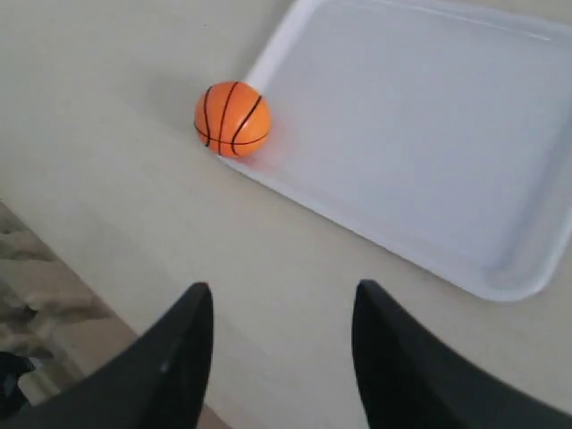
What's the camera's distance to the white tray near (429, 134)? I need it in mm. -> 326
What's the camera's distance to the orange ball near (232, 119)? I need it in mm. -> 318
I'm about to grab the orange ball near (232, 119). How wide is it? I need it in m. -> 0.057
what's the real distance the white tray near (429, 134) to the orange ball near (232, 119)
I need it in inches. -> 5.7
